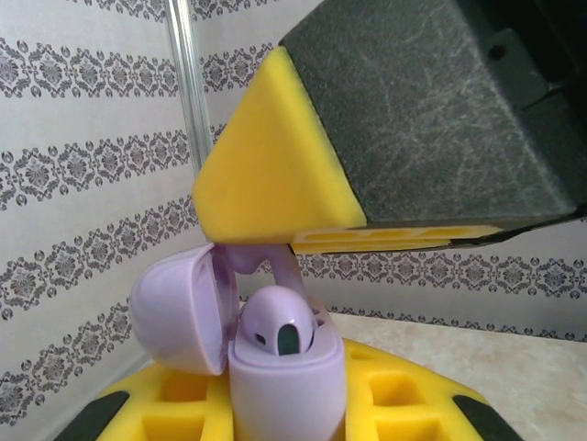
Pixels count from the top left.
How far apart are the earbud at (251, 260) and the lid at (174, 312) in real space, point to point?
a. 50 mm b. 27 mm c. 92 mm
b. 27 mm
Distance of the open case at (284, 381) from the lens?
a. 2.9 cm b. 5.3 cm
b. 5.3 cm
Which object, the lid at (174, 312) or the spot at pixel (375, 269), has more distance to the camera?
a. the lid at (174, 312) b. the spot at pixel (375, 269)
b. the spot at pixel (375, 269)
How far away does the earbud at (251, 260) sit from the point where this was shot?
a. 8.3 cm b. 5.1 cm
a. 8.3 cm
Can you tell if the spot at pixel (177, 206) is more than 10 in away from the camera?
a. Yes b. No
a. Yes
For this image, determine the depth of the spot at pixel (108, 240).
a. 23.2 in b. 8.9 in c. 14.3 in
a. 23.2 in
